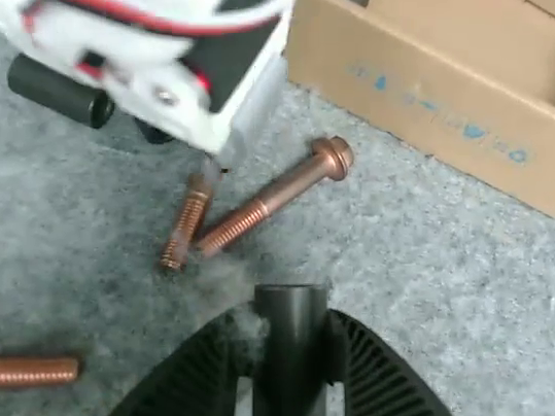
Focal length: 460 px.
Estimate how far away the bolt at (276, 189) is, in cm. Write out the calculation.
Real size ~ 6.6 cm
Endpoints: (210, 229), (349, 147)
Size in pixels = sqrt((349 - 210)**2 + (229 - 147)**2) = 161 px
Depth = focal length * real size / size in pixels = 460 * 6.6 / 161 = 18.9 cm
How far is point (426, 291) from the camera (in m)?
0.190
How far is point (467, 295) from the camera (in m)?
0.194
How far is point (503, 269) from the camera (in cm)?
20.4
